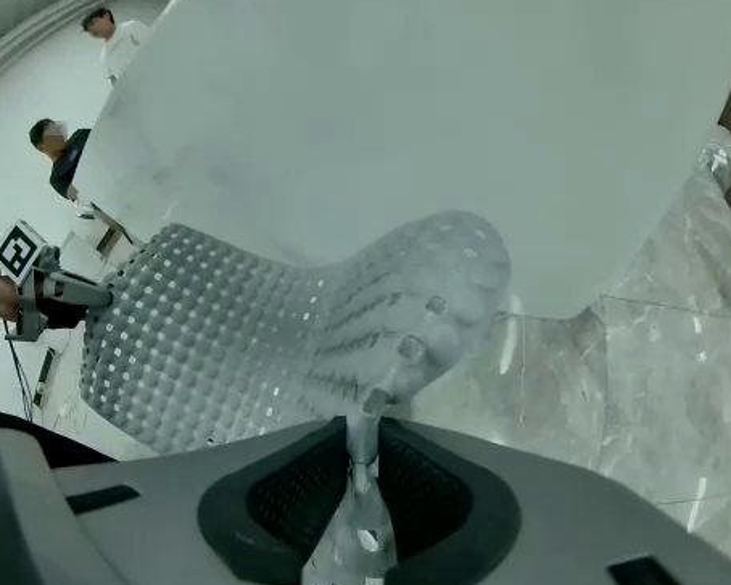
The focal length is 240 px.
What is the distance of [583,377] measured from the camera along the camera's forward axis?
358 millimetres

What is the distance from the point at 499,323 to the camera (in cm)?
43.4

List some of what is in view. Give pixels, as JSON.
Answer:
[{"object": "mat", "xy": [248, 329]}]

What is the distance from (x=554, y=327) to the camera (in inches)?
15.78

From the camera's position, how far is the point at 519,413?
1.188ft

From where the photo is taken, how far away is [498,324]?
0.434 meters

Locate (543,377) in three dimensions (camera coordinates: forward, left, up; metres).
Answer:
(0.373, -0.326, -0.154)

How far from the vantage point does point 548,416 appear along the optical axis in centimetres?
35.1

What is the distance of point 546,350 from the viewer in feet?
1.277

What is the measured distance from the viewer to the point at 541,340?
1.307 feet
